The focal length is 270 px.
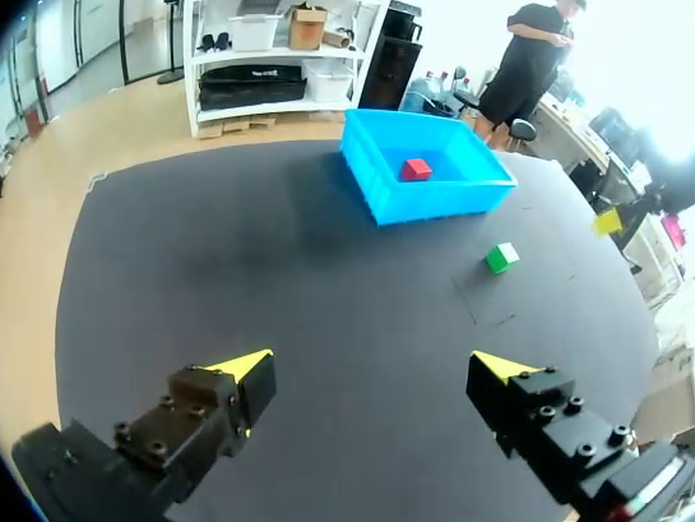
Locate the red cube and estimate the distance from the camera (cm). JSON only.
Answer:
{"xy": [416, 169], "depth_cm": 34.7}

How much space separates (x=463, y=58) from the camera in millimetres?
1700

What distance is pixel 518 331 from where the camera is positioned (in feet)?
0.908

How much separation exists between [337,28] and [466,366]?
2003mm

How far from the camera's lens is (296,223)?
0.993 ft

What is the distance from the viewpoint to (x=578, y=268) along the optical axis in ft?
1.228

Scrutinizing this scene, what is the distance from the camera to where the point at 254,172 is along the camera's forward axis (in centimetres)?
33.6

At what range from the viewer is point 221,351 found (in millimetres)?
213

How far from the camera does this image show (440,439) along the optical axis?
0.200 metres

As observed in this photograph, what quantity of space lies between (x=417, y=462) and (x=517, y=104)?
1.845m

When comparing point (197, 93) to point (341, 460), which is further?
point (197, 93)

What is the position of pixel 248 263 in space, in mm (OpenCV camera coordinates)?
(-103, 3, 265)

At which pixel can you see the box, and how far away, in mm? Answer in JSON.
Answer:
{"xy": [390, 201], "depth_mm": 285}

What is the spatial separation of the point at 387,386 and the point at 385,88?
2.070 metres

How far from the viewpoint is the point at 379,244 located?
308 mm

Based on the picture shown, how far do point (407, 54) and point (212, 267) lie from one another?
1991 mm

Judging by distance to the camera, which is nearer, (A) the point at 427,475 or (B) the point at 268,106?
(A) the point at 427,475

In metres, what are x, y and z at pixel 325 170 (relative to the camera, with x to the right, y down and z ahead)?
(-0.032, -0.127, 0.362)

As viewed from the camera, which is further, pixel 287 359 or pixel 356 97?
pixel 356 97
